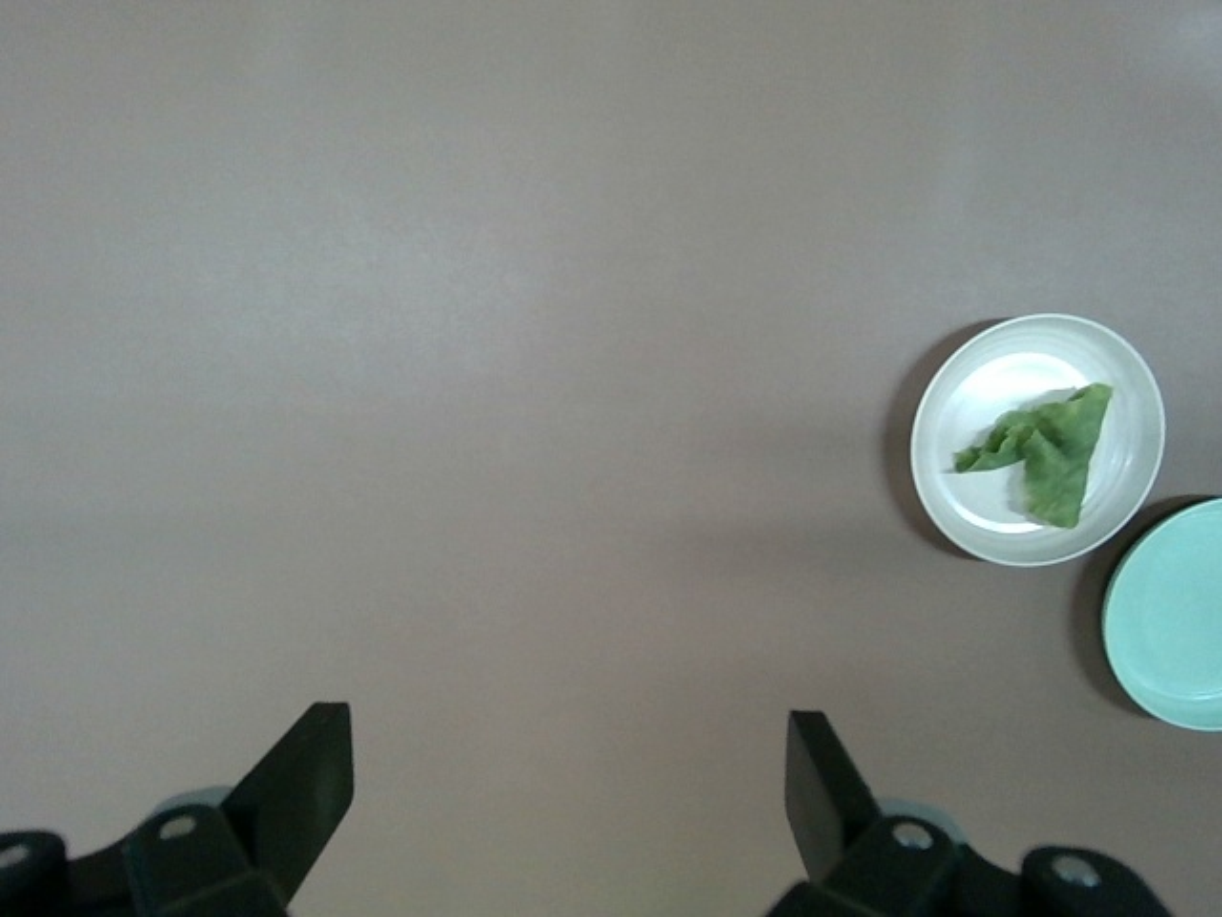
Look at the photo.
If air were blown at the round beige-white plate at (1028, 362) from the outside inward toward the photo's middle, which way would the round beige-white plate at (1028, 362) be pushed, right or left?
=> left
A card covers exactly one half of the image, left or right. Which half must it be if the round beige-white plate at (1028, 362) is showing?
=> left
